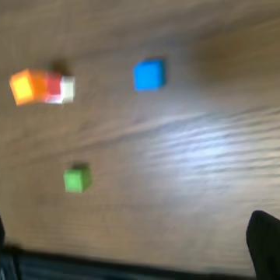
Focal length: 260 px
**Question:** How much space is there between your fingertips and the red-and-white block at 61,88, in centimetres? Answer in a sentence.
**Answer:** The straight-line distance between the gripper tips and the red-and-white block at 61,88 is 25.0cm.

